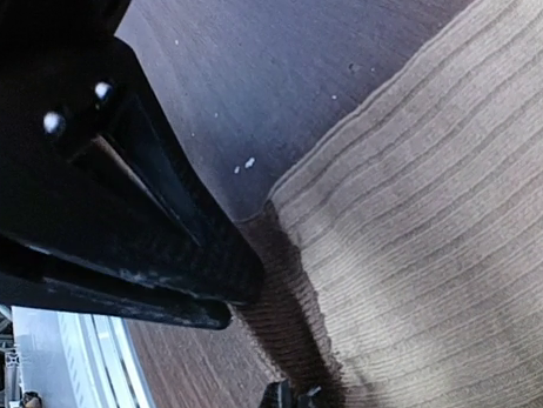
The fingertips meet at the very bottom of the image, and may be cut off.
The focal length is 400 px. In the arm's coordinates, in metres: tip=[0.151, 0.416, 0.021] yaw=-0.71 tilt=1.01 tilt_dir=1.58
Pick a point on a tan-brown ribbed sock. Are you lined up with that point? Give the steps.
Tan-brown ribbed sock: pixel (473, 220)
Spot straight below the gripper: (309, 395)
Offset right in the image: about 0.046 m
Offset up in the image: about 0.040 m
Image right, in the arm's axes = (cos(yaw), sin(yaw)) = (cos(-0.71), sin(-0.71)) = (0.758, -0.652)
Image up, in the arm's axes = (-sin(yaw), cos(yaw)) = (0.652, 0.758)
Move = offset right * image right + offset up * image up = 0.046 * (0.758, -0.652) + 0.040 * (0.652, 0.758) = (0.061, 0.000) m
Target = tip + move = (0.151, 0.416) + (0.061, 0.000) = (0.212, 0.416) m
Distance to move = sqrt(0.061^2 + 0.000^2) = 0.061 m
Lined up (within 0.02 m)? 0.061 >= 0.02, so no
